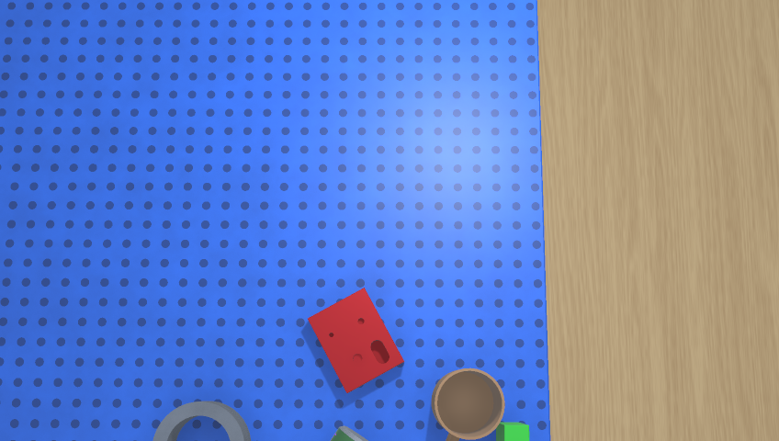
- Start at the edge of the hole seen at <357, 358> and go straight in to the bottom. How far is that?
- 0.003 m
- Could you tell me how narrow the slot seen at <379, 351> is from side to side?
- 0.016 m
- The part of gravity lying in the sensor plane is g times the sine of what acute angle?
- 11 degrees
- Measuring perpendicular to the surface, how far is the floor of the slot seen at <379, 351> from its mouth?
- 0.016 m
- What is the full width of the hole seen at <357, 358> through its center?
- 0.011 m
